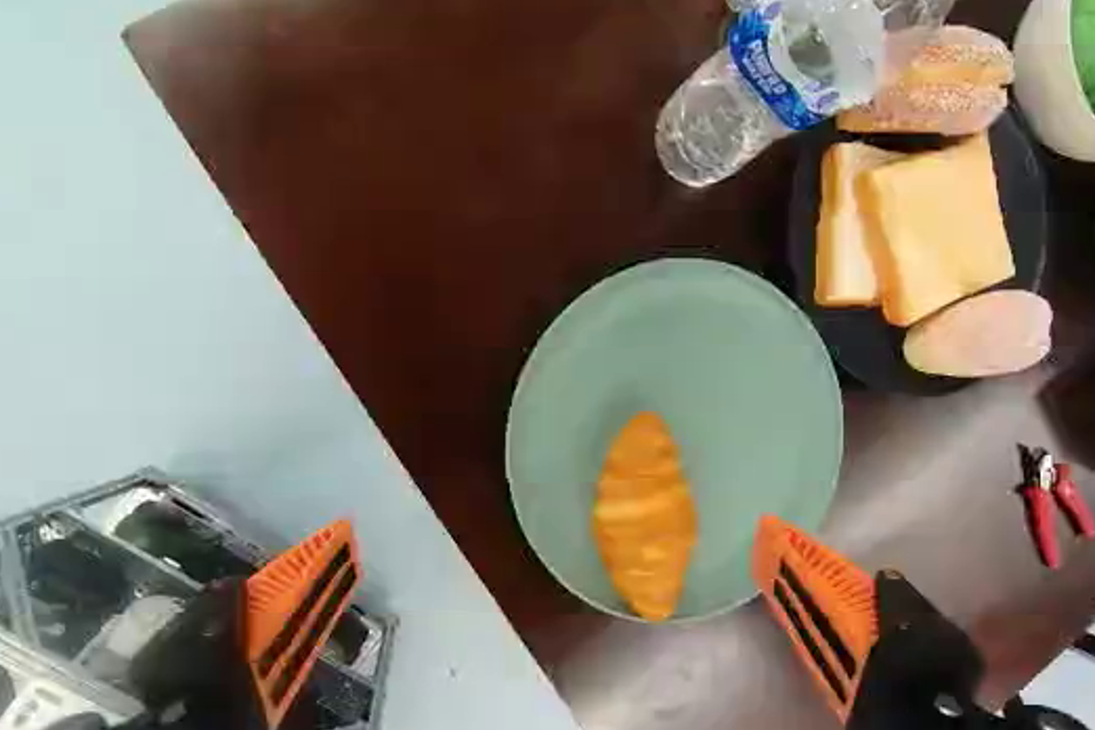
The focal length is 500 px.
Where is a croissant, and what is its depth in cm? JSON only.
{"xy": [647, 519], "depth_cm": 32.6}
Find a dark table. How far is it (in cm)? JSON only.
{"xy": [389, 139], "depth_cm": 31.2}
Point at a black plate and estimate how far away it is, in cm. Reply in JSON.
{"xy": [1022, 204], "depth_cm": 41.2}
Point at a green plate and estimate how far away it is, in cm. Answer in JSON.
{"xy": [745, 359], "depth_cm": 37.3}
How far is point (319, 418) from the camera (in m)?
1.022
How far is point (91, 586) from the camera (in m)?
0.649
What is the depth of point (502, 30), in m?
0.321
